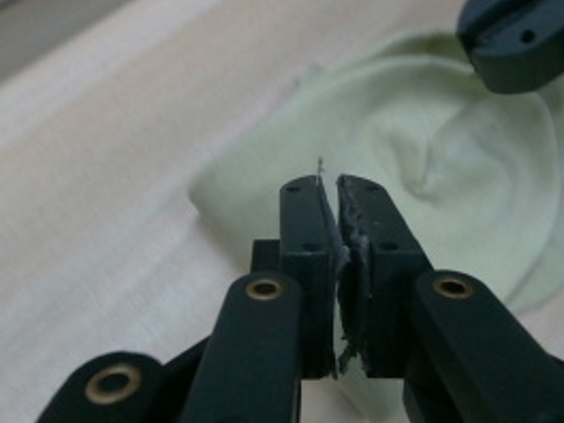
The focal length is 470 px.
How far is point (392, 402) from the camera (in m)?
0.107
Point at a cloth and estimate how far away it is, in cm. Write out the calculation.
Pixel: (400, 122)
Endpoints: (246, 135), (563, 183)
Size in the image = √((563 - 246)² + (183 - 135)²) = 321 px
Actual size ≈ 10.1 cm
Distance from the camera = focal length × actual size / size in the image = 470 × 10.1 / 321 = 14.8 cm
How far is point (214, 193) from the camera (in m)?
0.131
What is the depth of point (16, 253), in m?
0.131
